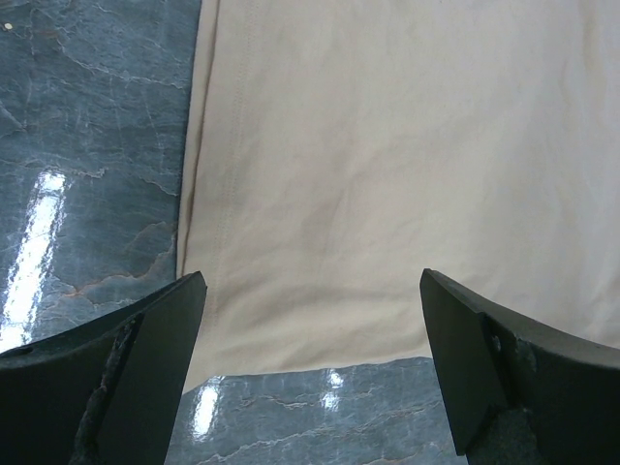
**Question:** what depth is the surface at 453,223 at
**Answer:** 32.8 centimetres

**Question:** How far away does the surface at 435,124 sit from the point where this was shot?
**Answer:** 30.9 centimetres

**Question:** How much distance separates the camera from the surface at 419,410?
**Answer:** 33.4 centimetres

